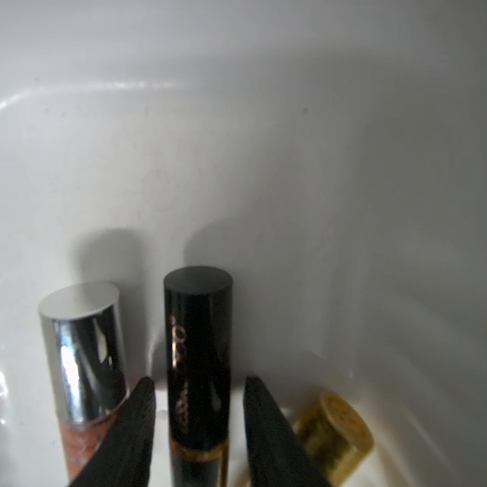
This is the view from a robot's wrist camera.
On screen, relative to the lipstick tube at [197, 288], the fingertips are lower.
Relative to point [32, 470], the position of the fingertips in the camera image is higher.
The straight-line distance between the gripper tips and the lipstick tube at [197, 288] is 4.4 cm.
